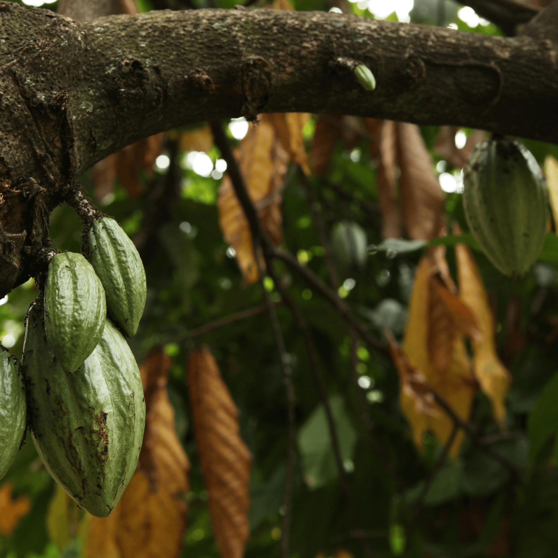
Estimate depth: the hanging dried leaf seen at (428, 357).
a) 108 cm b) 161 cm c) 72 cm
a)
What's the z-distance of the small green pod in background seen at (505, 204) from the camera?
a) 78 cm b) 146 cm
a)
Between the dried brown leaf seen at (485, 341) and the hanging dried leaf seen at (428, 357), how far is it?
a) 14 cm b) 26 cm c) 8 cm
c)
